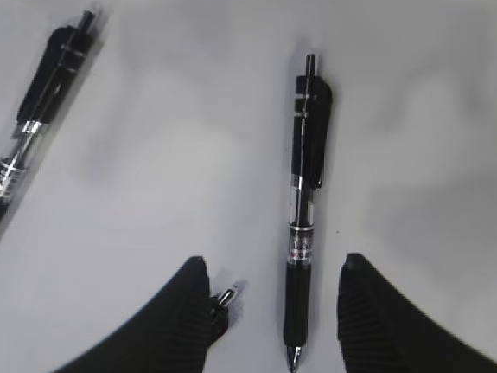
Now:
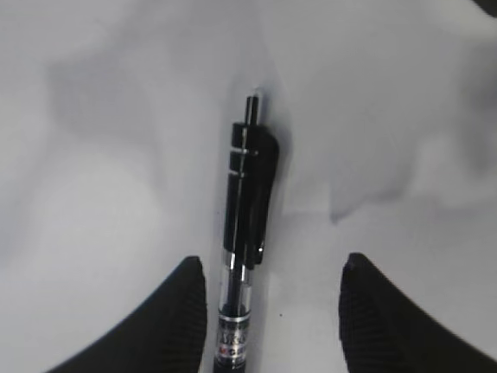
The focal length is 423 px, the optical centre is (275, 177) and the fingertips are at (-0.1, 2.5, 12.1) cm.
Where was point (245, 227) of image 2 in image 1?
[308, 157]
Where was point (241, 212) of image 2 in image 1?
[305, 144]
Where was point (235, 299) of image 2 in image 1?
[303, 213]
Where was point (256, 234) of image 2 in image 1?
[316, 164]
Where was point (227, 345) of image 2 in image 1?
[297, 250]
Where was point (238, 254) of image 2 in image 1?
[304, 177]
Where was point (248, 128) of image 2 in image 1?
[309, 78]
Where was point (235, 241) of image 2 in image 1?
[302, 166]
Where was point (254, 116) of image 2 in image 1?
[313, 69]
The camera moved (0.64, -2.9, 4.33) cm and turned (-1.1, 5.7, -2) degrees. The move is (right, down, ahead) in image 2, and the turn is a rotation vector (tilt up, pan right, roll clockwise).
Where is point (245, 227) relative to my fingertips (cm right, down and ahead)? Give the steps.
Same point in image 1: (308, 157)
Lens distortion: small
Corrected for the turn = (308, 157) rotated by (1.1, -5.7, 2) degrees = (267, 149)
Parallax in y = 149 - 227 = -78 px
Pixels from centre = 149 - 177 = -28 px
Depth = (focal length × move down - pixels from centre × move ahead) / parallax = (423 × (-2.9) - (-28) × 4.33) / (-78) = (-1226.7 - (-121.24)) / (-78) = -1105.46 / (-78) = 14.2 cm
Right of the camera = (x - centre x) × depth / focal length = (245 - 275) × 14.2 / 423 = -1.0 cm
Down from the camera = (y - centre y) × depth / focal length = (227 - 177) × 14.2 / 423 = 1.7 cm
From the fingertips = (right, down, depth) - fingertips = (-1.0, 1.7, 14.2) - (-0.1, 2.5, 12.1) = (-0.9, -0.8, 2.1) cm
Between the fingers? no
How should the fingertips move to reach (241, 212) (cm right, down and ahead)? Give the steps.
Same point in image 1: (305, 144)
Lens distortion: small
Corrected for the turn = (305, 144) rotated by (1.1, -5.7, 2) degrees = (264, 136)
Parallax in y = 136 - 212 = -76 px
Pixels from centre = 136 - 177 = -41 px
Depth = (focal length × move down - pixels from centre × move ahead) / parallax = (423 × (-2.9) - (-41) × 4.33) / (-76) = (-1226.7 - (-177.53)) / (-76) = -1049.17 / (-76) = 13.8 cm
Right of the camera = (x - centre x) × depth / focal length = (241 - 275) × 13.8 / 423 = -1.1 cm
Down from the camera = (y - centre y) × depth / focal length = (212 - 177) × 13.8 / 423 = 1.1 cm
From the fingertips = (right, down, depth) - fingertips = (-1.1, 1.1, 13.8) - (-0.1, 2.5, 12.1) = (-1.0, -1.4, 1.7) cm
Between the fingers? no
